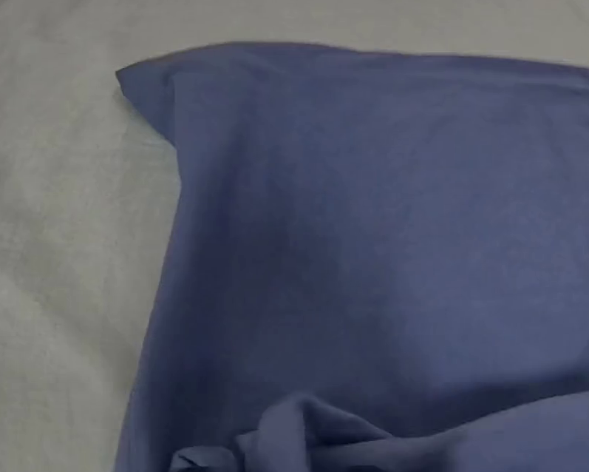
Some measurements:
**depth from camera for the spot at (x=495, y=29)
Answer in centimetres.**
It's 28.2 cm away.

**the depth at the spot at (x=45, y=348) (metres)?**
Roughly 0.137 m from the viewpoint.

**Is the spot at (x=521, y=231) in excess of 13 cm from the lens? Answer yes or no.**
Yes

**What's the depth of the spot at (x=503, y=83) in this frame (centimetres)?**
Looks like 23.0 cm.

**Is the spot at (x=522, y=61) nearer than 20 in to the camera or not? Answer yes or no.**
Yes

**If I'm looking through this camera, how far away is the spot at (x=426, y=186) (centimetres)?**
Looks like 17.7 cm.

